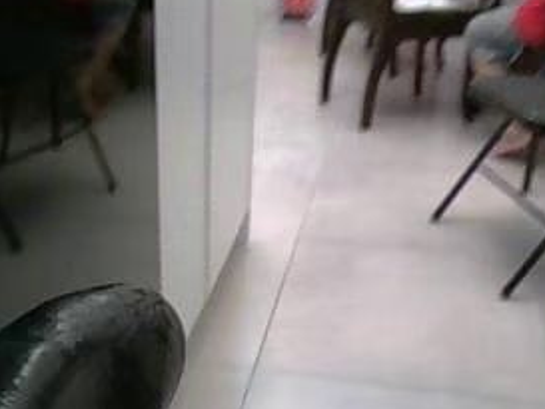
Where along the depth axis is point [72, 358], counting from the camera? (in inches) 3
Depth estimate for point [84, 312], please. (in inches) 3
Please tell me the depth of point [18, 354] as seen from the camera. (in inches) 3
I want to know how far point [46, 320] is from the camera. (in inches) 3
